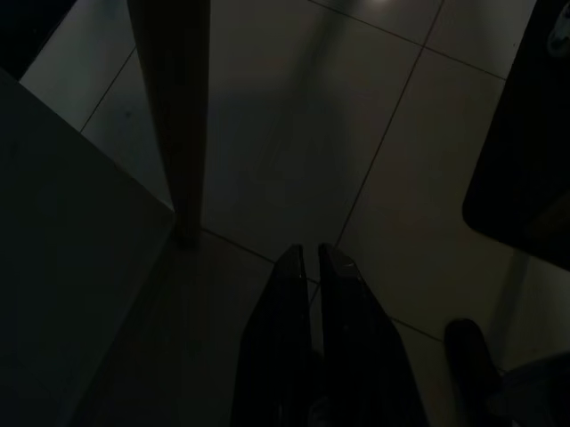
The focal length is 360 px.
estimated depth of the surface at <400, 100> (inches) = 31.6
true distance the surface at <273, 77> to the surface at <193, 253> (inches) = 17.0
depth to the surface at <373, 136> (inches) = 30.7
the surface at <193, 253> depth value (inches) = 27.8
